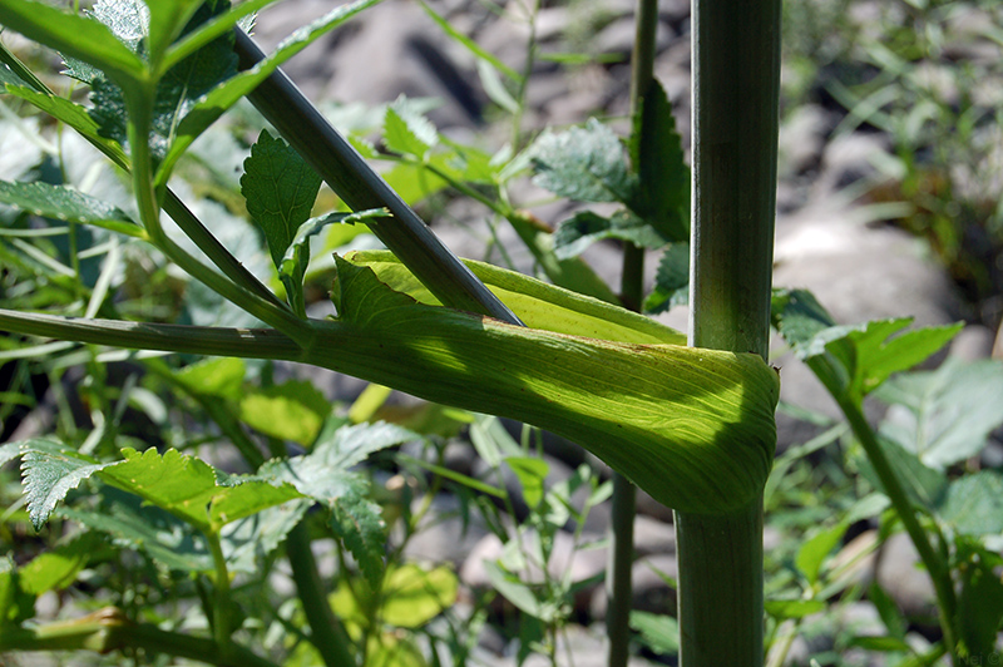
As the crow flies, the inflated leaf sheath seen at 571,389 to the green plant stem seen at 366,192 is 62 millimetres.
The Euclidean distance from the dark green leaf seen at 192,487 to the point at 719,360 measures 148 millimetres.
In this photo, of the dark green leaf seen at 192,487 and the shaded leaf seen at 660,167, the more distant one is the shaded leaf.
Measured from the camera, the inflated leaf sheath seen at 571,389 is 245 millimetres away.
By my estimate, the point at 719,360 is 250 millimetres from the camera.
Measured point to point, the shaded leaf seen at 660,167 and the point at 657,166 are 1 millimetre apart.
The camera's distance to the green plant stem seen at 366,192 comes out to 241 millimetres.
